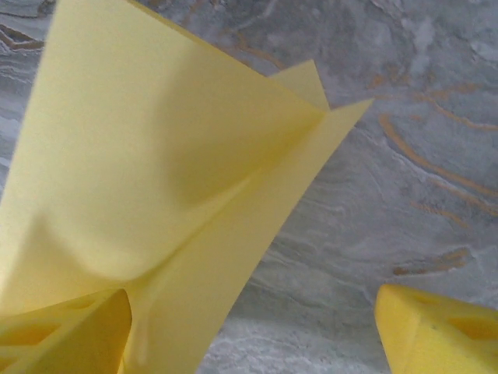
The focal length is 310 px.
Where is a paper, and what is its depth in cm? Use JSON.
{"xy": [156, 155], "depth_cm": 10.4}
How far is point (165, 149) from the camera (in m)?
0.10
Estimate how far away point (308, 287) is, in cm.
10.3
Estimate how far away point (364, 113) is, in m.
0.10
